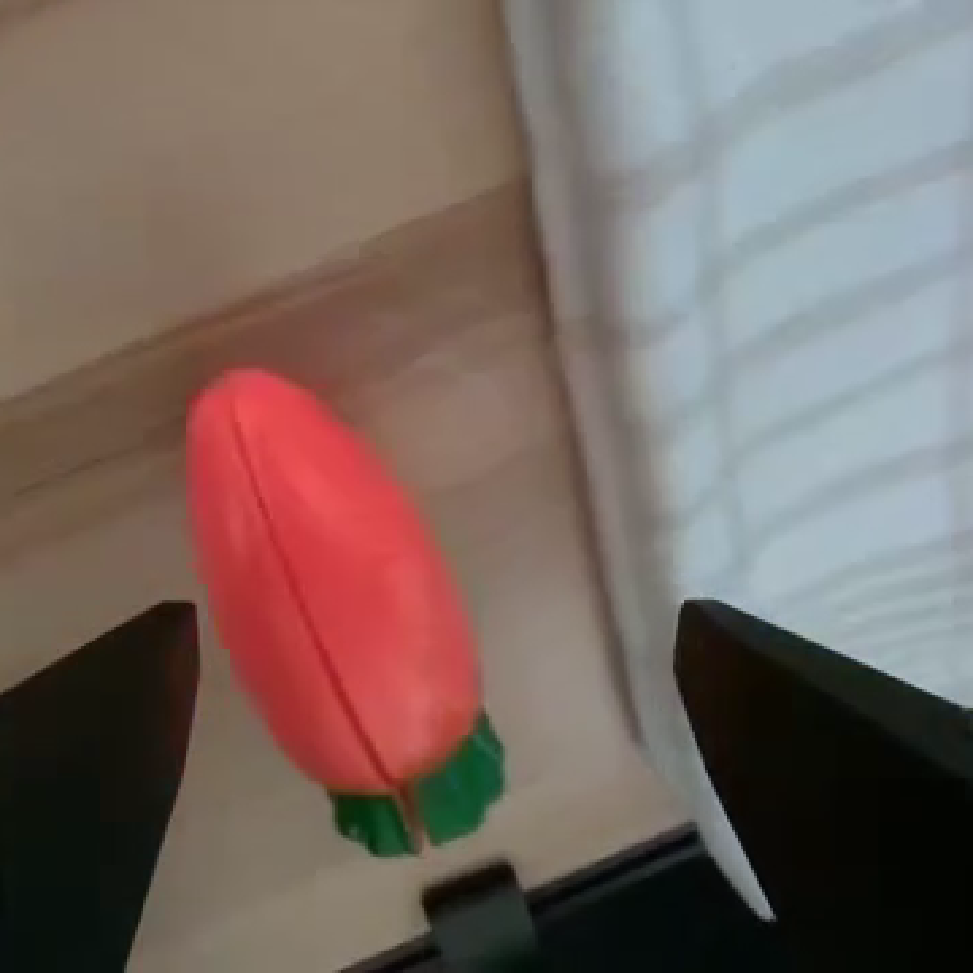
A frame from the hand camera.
Query: Gripper pointing at the orange carrot with under 0.036 meters of offset from its axis? Return a boolean.
Result: true
Query: how far ahead of the gripper tips is the orange carrot along its axis
Result: 0.012 meters
